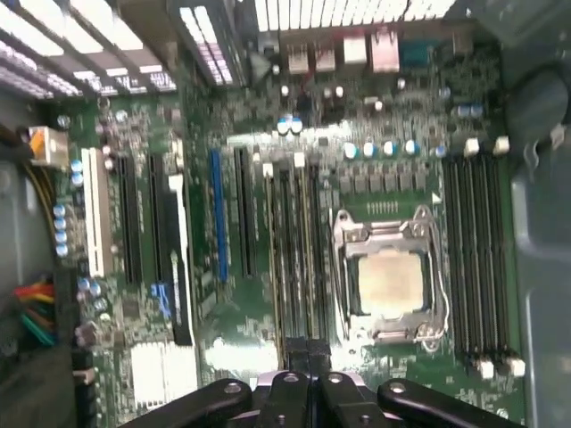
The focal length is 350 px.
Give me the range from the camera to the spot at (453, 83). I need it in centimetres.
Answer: 24.9 cm from the camera.
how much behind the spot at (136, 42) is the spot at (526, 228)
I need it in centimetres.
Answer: 6.1 cm.
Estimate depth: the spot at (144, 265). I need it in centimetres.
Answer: Its depth is about 25.0 cm.
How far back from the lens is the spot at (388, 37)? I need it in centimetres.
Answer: It's 22.0 cm away.
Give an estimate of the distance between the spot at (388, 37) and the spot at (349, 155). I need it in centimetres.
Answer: I get 7.7 cm.
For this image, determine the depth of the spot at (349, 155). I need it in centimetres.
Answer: It's 24.4 cm away.
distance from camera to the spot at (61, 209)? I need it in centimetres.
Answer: Maybe 24.3 cm.
